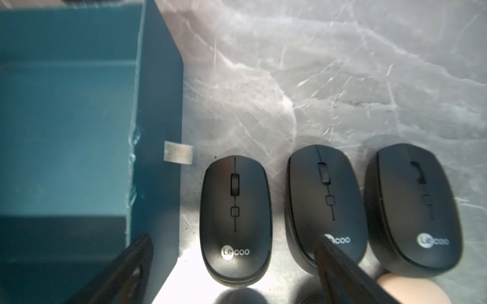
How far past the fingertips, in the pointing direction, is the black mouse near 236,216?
Something like 3.3 centimeters.
